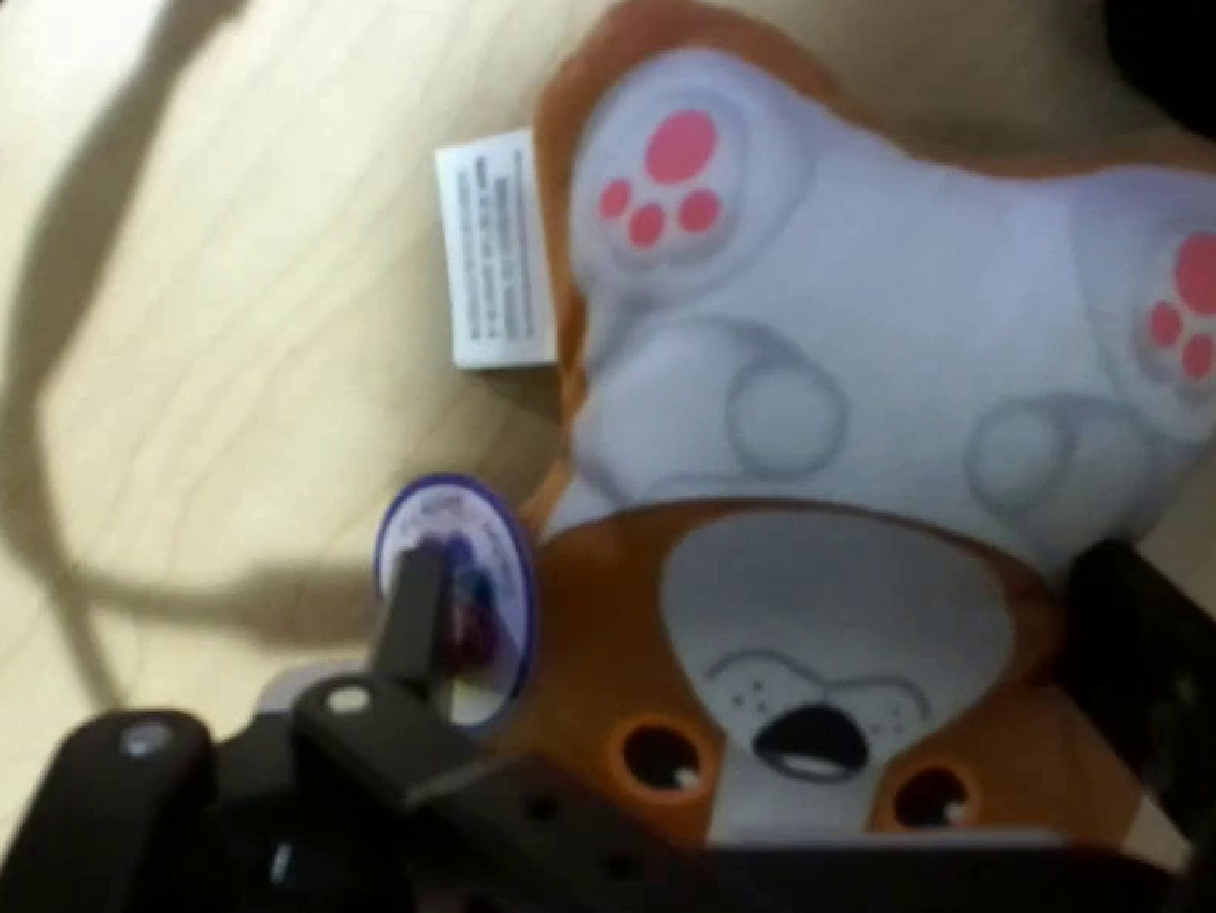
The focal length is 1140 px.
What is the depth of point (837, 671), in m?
0.14
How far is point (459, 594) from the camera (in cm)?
14.7
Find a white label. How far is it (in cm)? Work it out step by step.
Pixel: (499, 313)
Edges: (486, 139), (506, 365)
Size in the image = √((506 - 486)² + (365 - 139)²) = 227 px
Actual size ≈ 3.3 cm
Depth = focal length · actual size / size in the image = 1140 · 3.3 / 227 = 16.6 cm
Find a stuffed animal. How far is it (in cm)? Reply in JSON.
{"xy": [913, 349], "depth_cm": 13.1}
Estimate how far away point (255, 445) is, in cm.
18.2
